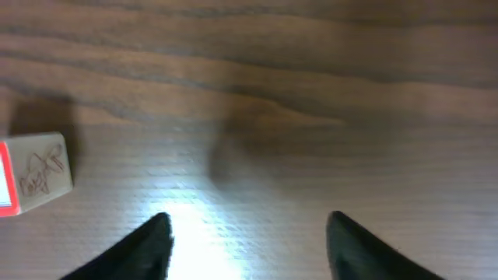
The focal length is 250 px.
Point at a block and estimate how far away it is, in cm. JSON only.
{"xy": [35, 174], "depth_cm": 10.8}
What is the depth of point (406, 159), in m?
0.125
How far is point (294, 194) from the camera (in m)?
0.128
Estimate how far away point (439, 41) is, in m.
0.119
